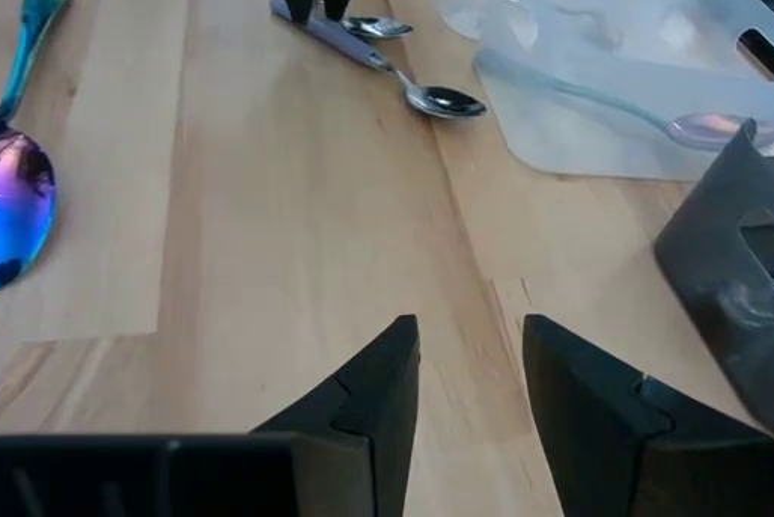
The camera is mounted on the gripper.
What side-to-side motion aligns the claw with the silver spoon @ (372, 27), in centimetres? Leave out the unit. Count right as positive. -5.0
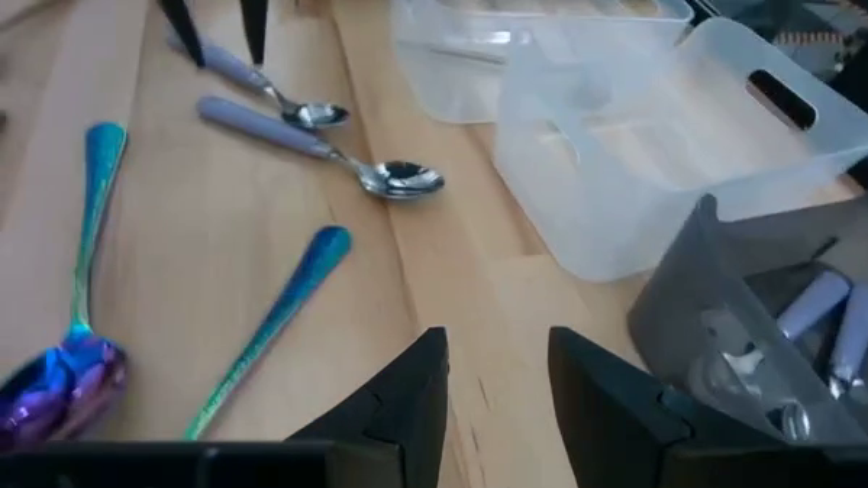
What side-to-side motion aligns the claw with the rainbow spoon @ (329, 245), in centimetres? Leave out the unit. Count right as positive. -8.0
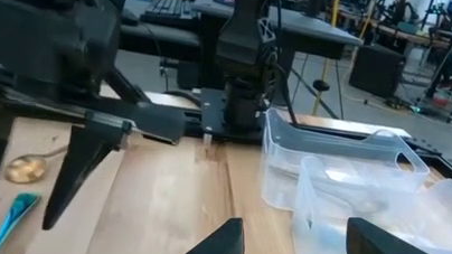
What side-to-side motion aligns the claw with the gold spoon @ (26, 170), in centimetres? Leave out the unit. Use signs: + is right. -27.0
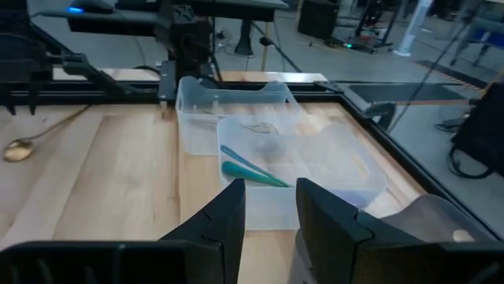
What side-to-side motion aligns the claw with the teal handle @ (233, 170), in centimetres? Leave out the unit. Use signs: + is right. -3.7
